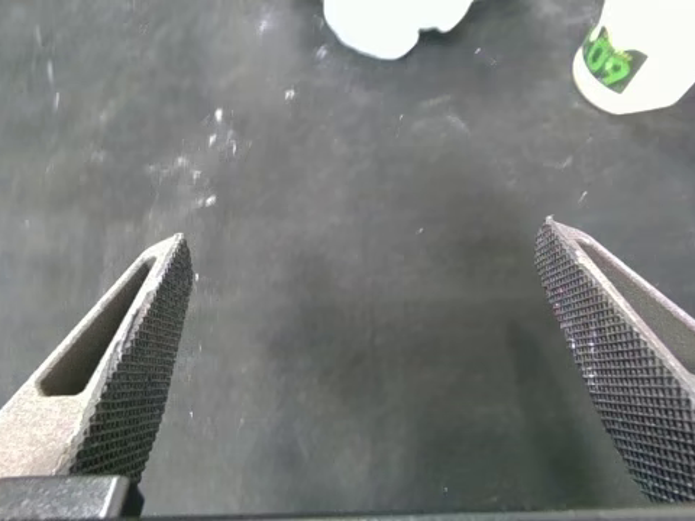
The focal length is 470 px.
what is distance of the pill bottle at (662,52) to the camera
Answer in mm. Return JSON.
Answer: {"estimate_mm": 219}
Which is at a greater distance from the camera, point (452,64) or point (287,329)? Return JSON.
Answer: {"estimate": "point (452,64)"}
how far away is point (432,345) from the camera in this shot
Answer in mm. Return JSON.
Answer: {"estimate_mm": 205}
